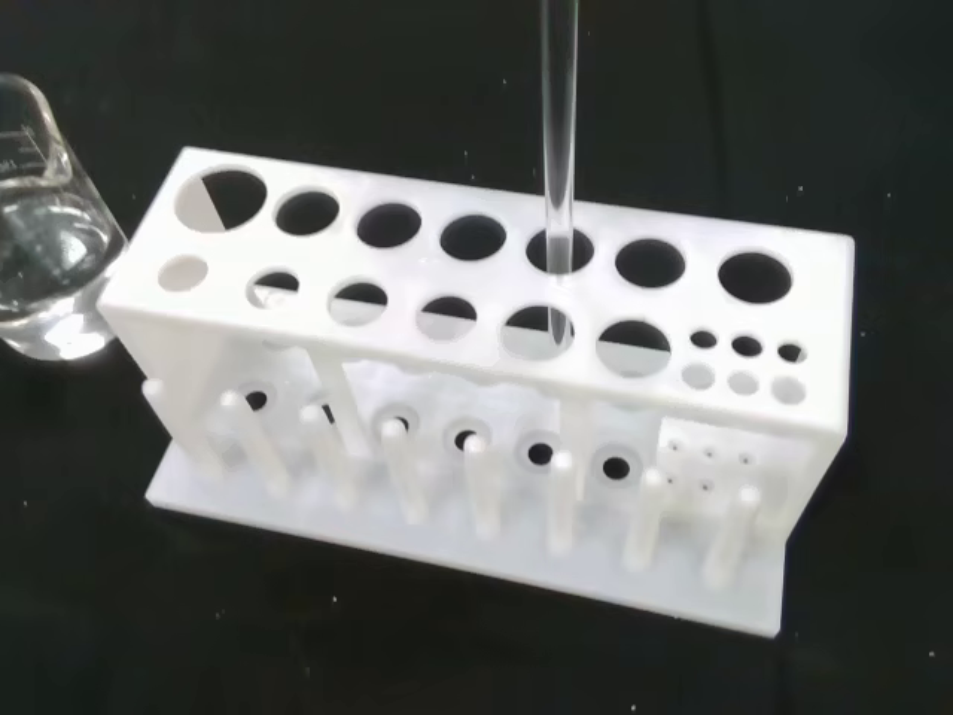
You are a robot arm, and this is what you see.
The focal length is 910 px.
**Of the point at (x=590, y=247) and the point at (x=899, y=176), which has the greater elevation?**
The point at (x=590, y=247).

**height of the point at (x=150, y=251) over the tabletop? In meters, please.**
About 0.089 metres.

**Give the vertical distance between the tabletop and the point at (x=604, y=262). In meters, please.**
About 0.091 metres.

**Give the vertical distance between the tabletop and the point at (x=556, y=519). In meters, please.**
About 0.034 metres.

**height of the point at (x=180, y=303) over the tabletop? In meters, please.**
About 0.090 metres.

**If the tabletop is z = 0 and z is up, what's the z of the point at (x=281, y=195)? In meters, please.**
About 0.089 metres.

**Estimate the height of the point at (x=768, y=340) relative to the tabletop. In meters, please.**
About 0.091 metres.

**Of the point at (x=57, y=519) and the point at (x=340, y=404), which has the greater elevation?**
The point at (x=340, y=404).

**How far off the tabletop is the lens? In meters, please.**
About 0.313 metres.

